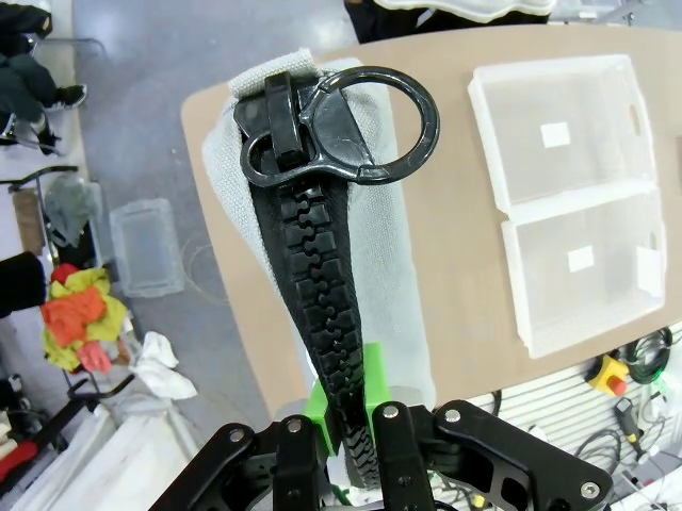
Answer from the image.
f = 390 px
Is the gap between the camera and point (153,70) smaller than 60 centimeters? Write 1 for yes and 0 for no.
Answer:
0
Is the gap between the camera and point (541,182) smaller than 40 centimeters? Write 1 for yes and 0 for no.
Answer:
0
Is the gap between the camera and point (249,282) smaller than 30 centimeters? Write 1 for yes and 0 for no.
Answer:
0
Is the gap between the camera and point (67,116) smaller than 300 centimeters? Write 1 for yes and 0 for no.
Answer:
1
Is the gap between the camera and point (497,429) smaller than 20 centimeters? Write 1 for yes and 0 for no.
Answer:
1
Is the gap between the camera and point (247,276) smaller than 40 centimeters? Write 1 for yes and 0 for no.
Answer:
0
